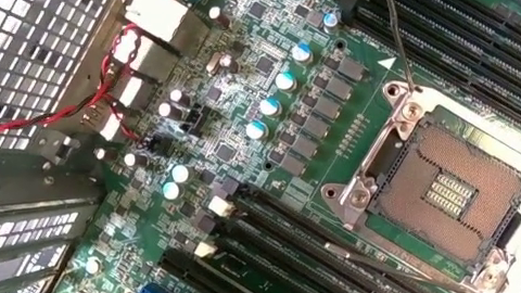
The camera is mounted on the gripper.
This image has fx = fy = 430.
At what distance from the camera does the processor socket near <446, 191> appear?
19.9 centimetres
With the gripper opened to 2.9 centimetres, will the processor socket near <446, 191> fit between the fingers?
no
